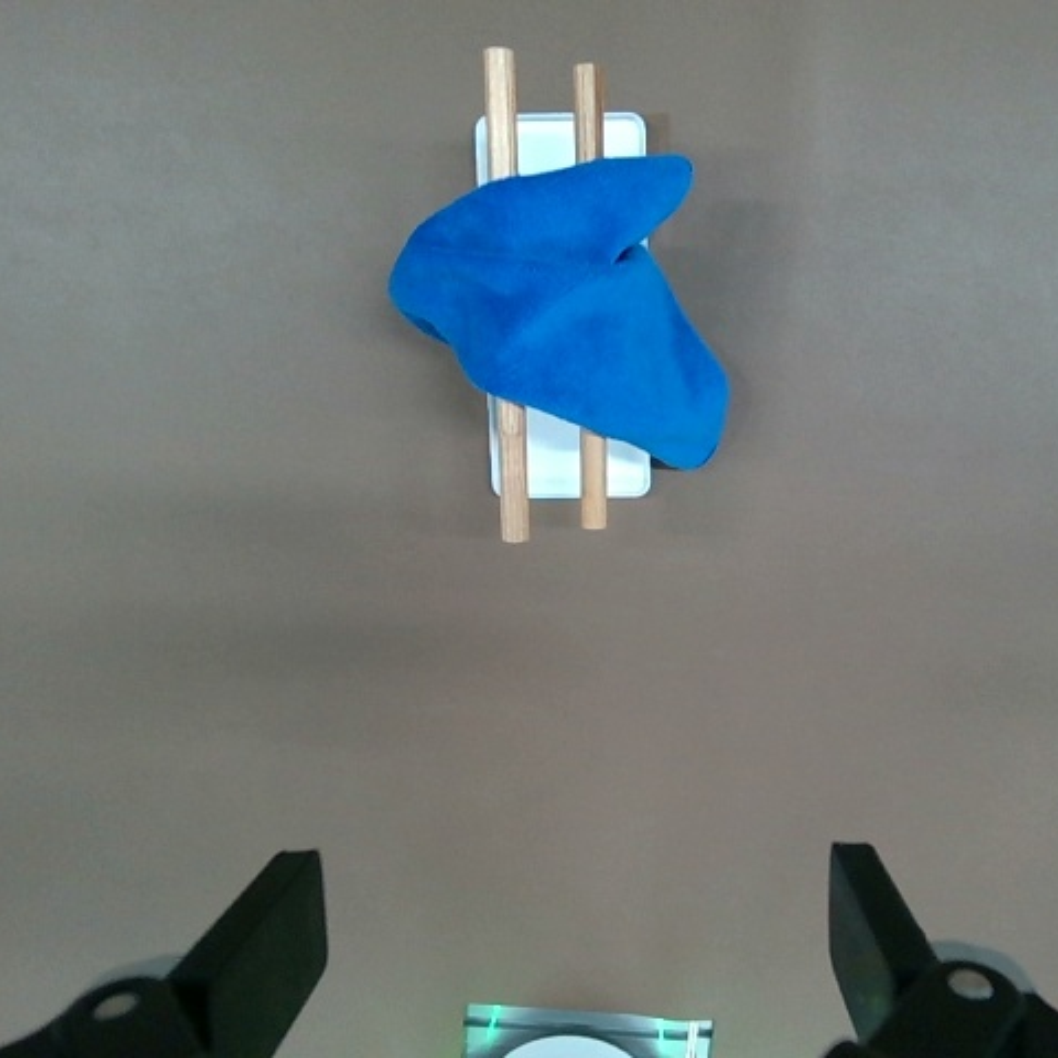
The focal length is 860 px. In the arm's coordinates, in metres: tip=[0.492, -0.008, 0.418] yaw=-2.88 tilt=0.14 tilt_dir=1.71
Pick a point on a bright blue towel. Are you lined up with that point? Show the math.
Bright blue towel: pixel (532, 276)
Going straight down, the gripper lands at: (628, 492)
Gap right in the picture ≈ -0.041 m
Gap up in the picture ≈ 0.130 m
Picture right, in the arm's axes = (cos(yaw), sin(yaw)) = (cos(-2.88), sin(-2.88)) = (-0.966, -0.259)
Picture up, in the arm's axes = (-sin(yaw), cos(yaw)) = (0.259, -0.966)
Move = gap right × picture right + gap up × picture up = -0.041 × (-0.966, -0.259) + 0.130 × (0.259, -0.966) = (0.073, -0.115) m
New position = tip + move = (0.492, -0.008) + (0.073, -0.115) = (0.565, -0.123) m
Length of the move = √(0.073² + (-0.115)²) = 0.136 m
Lined up (within 0.02 m)? 0.136 ≥ 0.02, so no
